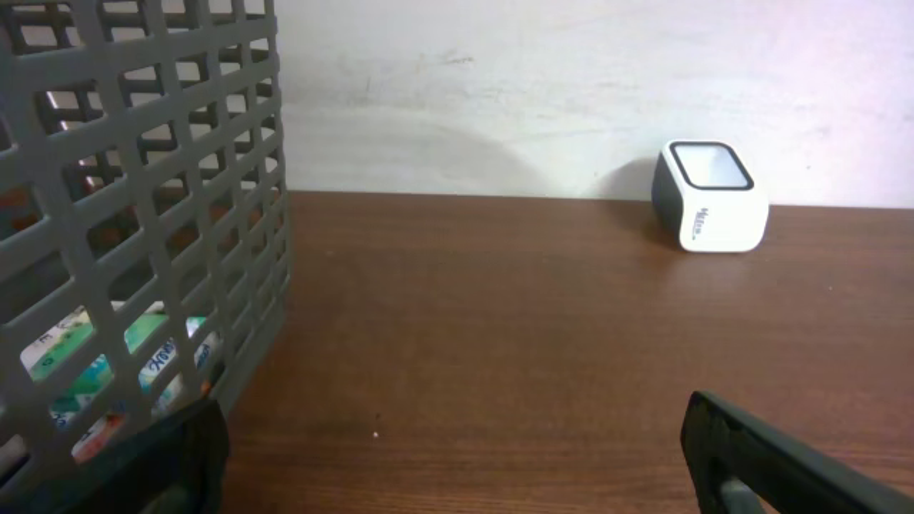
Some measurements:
the grey basket near (144,199) lateral side: Left
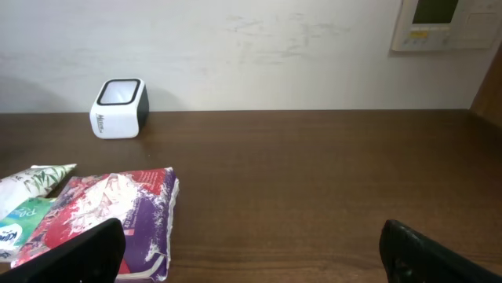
the packet near (32,183) lateral side: Left
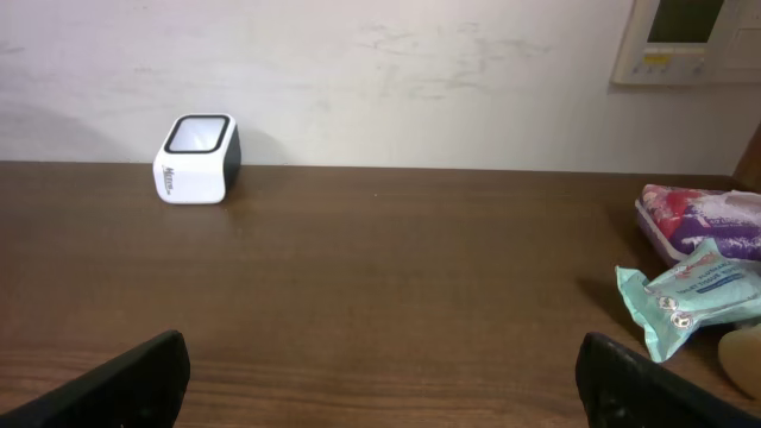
the packet near (704,293) lateral side: Right
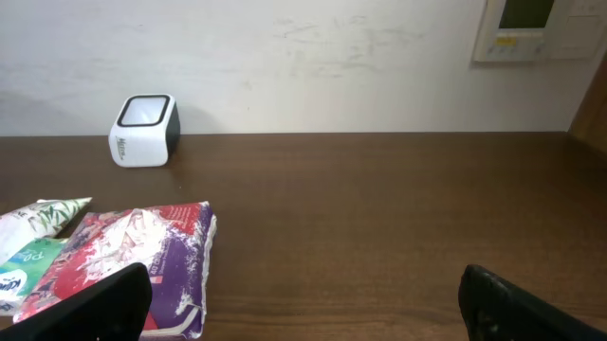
the packet near (34,222) lateral side: Left
